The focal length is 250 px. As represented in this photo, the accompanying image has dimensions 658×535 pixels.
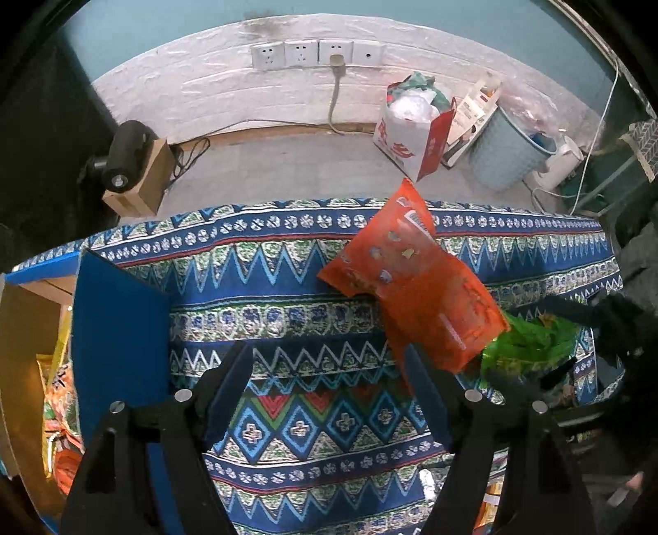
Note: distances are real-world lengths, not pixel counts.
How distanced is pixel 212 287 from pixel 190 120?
721 mm

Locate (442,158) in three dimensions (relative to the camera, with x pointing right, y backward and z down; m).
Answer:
(0.363, -0.673, -0.373)

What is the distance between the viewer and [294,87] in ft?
1.812

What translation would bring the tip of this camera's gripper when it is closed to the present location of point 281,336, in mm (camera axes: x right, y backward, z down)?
(-34, -50, 9)

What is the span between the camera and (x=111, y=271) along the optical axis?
121 mm

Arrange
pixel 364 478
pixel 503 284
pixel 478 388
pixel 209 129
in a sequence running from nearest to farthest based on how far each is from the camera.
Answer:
pixel 364 478 < pixel 478 388 < pixel 503 284 < pixel 209 129

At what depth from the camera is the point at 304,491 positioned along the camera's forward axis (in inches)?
5.72

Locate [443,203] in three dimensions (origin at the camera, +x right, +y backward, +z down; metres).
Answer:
(0.111, -0.217, -0.070)

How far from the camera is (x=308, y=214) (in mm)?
203

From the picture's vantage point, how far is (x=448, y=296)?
0.156 m

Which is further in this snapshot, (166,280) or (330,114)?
(330,114)

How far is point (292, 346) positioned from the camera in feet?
0.595

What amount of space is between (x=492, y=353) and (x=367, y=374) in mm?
115

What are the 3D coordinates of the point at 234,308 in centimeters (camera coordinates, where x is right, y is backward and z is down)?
(-6.9, -18.0, 2.3)

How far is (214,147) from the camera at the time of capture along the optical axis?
696mm

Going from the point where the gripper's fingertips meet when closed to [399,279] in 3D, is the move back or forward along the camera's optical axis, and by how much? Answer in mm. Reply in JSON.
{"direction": "forward", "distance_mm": 33}

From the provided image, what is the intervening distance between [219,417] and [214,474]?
6.25 inches

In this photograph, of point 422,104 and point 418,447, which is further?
point 422,104

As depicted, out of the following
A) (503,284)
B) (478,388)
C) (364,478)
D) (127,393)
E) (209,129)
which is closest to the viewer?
(127,393)

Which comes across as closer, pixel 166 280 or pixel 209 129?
pixel 166 280

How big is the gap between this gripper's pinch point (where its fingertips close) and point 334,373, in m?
0.067

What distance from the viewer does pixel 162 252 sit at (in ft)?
0.671

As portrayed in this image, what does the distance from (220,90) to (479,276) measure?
0.750 meters

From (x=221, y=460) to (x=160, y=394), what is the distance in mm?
73

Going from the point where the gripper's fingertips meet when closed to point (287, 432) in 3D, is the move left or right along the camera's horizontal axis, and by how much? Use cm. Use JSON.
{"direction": "left", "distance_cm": 2.9}

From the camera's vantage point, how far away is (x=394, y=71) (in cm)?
50.3

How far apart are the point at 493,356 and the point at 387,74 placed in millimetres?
709
